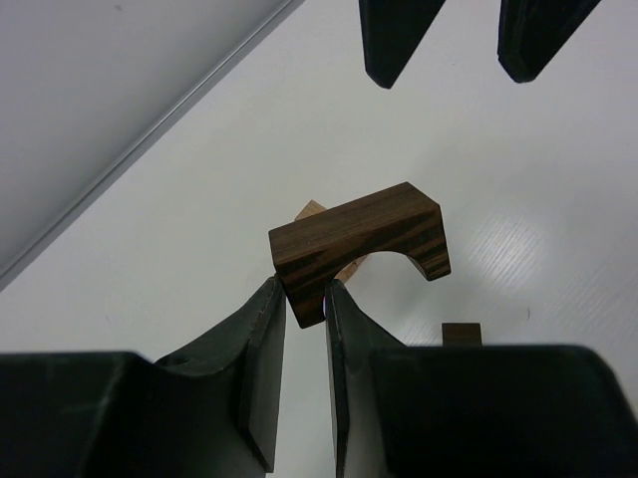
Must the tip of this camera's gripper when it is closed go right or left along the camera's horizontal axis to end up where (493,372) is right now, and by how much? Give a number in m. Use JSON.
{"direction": "right", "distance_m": 0.021}

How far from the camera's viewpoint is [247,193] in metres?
0.520

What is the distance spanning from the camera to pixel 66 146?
601 millimetres

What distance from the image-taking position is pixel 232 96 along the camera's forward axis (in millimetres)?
608

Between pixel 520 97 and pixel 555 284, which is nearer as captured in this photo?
pixel 555 284

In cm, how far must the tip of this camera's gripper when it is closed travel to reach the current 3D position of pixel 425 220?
5.1

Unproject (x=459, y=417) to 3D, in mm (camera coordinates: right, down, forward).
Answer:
(11, 14, 30)

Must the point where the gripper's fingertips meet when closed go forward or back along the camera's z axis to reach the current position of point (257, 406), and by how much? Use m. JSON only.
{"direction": "back", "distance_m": 0.100}

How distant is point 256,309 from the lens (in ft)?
0.358

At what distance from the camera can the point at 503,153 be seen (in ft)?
1.487

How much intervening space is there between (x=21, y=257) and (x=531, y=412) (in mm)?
758

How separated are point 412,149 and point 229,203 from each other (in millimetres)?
246

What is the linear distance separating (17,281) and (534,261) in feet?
2.221

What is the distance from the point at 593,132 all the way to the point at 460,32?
234mm

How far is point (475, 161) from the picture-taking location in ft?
1.503

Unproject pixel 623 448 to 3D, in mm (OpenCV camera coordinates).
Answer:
(23, 16, 30)

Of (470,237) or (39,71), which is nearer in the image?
(470,237)

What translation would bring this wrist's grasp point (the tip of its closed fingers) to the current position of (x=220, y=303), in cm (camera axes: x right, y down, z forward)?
(-11.4, 5.7, 31.2)

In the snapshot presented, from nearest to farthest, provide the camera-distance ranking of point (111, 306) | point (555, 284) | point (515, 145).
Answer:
point (555, 284) < point (515, 145) < point (111, 306)

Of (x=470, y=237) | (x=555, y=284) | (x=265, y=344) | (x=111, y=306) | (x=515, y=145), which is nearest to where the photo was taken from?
(x=265, y=344)

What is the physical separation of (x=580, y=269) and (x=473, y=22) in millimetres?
380

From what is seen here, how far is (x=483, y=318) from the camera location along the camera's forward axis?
1.260 feet

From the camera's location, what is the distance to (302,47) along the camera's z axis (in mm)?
617

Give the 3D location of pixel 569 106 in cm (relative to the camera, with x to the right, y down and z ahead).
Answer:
(29.3, -15.8, 45.8)

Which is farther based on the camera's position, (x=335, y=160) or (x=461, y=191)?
(x=335, y=160)

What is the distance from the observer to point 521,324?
0.373 metres

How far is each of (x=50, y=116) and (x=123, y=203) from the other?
0.539 feet
